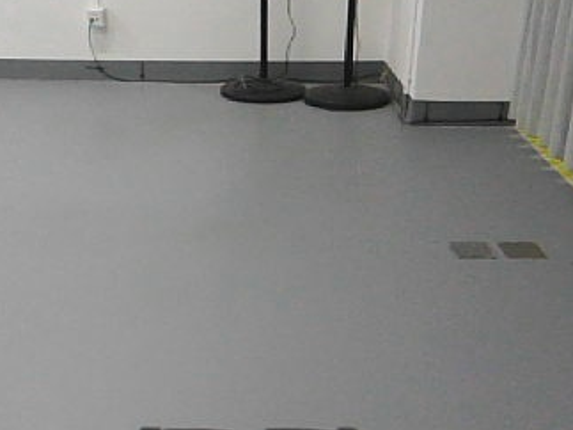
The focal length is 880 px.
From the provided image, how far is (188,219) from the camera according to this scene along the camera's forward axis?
2671 mm

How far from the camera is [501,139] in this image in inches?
136.56

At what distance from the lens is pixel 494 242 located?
254.4cm

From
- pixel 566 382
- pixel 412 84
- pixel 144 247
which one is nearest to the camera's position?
pixel 566 382

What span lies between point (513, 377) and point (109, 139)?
2050mm

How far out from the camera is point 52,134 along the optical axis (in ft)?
11.370

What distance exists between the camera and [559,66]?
308.5cm

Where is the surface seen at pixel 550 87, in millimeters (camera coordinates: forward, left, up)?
(3174, -925, 443)

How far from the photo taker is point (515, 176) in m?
3.079

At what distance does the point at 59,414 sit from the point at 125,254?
0.763m

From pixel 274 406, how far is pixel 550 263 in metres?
1.029

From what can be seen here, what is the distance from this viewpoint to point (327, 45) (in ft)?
13.995

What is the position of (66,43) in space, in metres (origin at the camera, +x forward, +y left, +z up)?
(4.274, 1.065, 0.828)

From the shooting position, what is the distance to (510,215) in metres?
2.748

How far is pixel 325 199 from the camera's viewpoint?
9.367 feet

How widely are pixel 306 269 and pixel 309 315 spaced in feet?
0.857

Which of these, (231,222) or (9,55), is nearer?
(231,222)

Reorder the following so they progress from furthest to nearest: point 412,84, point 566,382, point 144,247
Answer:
point 412,84
point 144,247
point 566,382

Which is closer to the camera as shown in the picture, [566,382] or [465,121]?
[566,382]

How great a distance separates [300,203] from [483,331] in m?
0.917

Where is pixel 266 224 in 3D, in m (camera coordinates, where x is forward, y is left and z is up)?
(2.639, 0.059, -0.030)

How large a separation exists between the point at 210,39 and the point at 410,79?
1.104 metres
